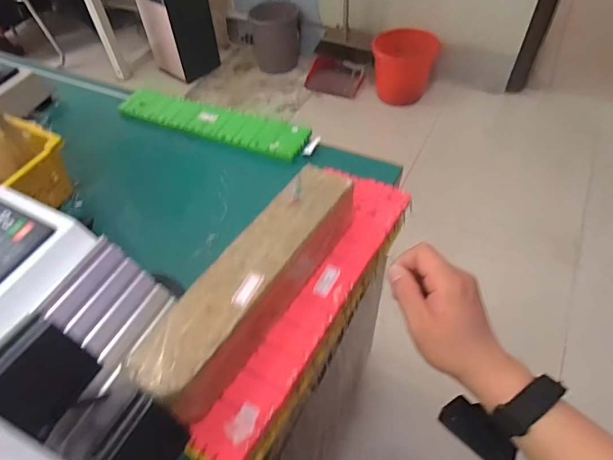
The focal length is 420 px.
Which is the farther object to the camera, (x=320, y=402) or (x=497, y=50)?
(x=497, y=50)

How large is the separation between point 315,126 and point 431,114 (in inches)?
20.69

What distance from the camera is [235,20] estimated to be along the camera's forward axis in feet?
6.932

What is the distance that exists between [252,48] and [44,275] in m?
2.072

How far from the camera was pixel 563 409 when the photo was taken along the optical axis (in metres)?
0.372

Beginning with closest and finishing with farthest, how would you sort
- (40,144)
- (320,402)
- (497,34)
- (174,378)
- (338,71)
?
(174,378) → (40,144) → (320,402) → (497,34) → (338,71)

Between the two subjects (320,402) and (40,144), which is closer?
(40,144)

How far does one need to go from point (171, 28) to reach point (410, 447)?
1885 millimetres

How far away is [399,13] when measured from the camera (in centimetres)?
180.4

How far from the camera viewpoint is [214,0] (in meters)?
2.177

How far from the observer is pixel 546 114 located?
177.0cm

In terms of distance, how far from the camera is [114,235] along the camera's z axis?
0.545 metres

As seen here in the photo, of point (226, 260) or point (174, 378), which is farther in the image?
point (226, 260)

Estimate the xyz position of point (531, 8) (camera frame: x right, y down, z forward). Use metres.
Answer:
(0.813, -0.810, 1.599)

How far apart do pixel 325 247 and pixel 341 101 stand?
61.13 inches

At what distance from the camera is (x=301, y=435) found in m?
1.041

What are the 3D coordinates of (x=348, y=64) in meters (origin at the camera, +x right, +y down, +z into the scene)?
(0.186, -0.764, 1.959)

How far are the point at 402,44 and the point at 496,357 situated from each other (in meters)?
1.606

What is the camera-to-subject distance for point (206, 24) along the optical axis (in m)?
1.986

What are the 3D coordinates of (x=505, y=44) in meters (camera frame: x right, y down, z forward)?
(0.780, -0.737, 1.727)

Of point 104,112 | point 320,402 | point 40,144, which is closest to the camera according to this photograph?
point 40,144

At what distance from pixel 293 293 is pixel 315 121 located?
1.538 m

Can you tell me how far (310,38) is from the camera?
212.1cm
